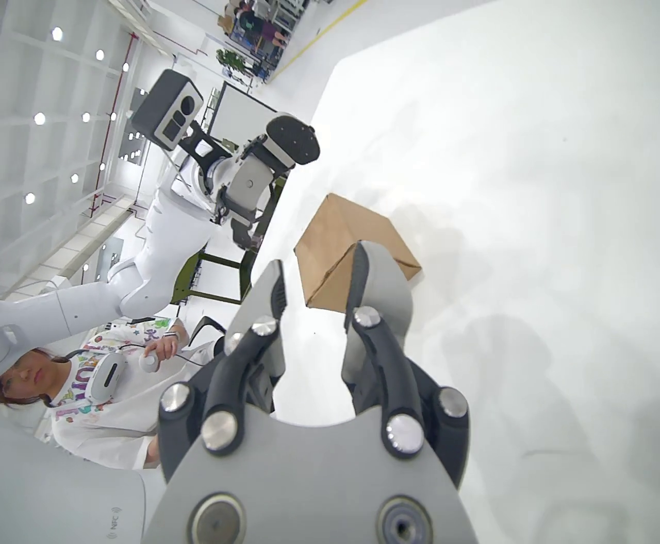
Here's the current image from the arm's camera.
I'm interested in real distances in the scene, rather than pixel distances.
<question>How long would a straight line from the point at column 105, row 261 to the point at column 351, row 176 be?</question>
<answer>693.3cm</answer>
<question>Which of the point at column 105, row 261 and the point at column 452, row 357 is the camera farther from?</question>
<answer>the point at column 105, row 261</answer>
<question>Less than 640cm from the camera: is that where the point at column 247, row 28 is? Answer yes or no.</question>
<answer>yes</answer>
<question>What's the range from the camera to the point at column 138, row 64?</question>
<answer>540.8cm</answer>
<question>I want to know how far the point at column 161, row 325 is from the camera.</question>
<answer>96.4cm</answer>
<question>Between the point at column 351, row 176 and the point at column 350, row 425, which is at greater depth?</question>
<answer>the point at column 351, row 176</answer>
